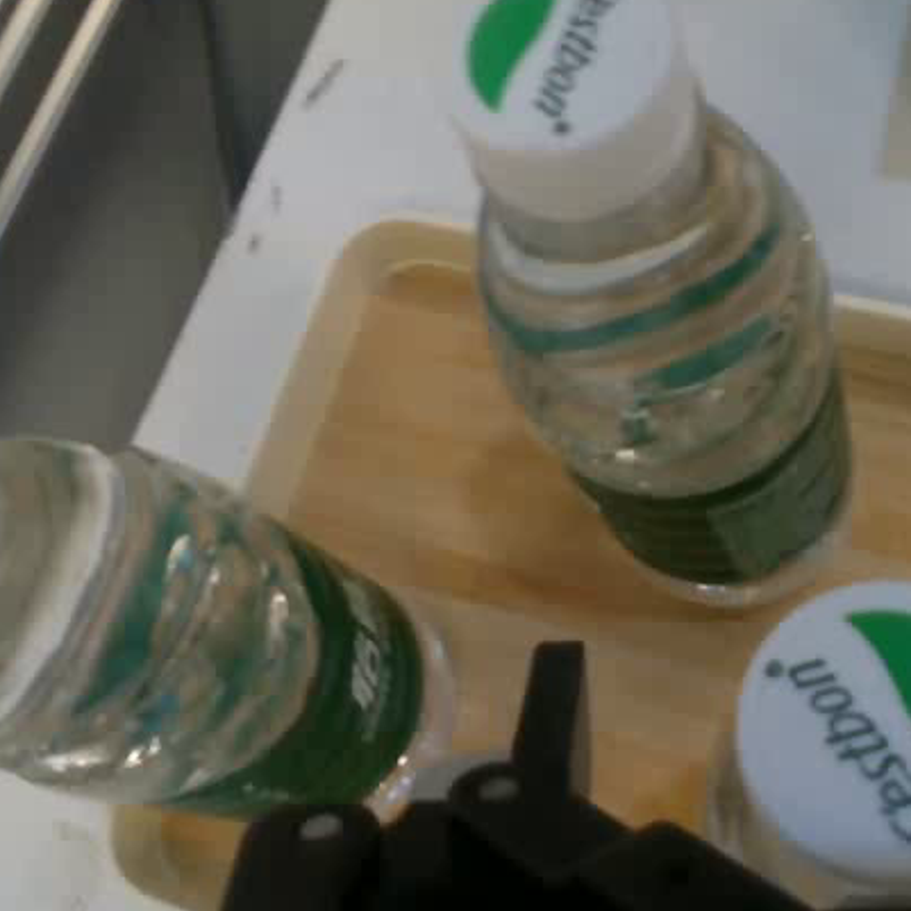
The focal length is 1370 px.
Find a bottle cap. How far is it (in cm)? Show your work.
Location: (575, 98)
Edges: (463, 129), (683, 49)
Size in the image = √((683 − 463)² + (129 − 49)²) = 234 px
Real size ≈ 3.0 cm
Depth = focal length × real size ÷ size in the image = 1370 × 3.0 ÷ 234 = 17.6 cm
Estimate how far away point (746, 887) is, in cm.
10.7
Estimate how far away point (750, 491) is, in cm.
25.7
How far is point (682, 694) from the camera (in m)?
0.34
